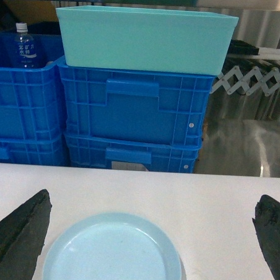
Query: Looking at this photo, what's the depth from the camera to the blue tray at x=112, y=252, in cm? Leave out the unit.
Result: 36.4
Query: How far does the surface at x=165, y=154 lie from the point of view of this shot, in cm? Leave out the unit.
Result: 56.9
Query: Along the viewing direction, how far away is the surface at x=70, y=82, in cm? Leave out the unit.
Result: 50.5
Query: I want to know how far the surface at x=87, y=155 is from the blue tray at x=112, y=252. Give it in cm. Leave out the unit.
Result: 27.2
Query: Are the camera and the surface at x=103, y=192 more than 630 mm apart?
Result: no
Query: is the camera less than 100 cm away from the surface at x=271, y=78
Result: no
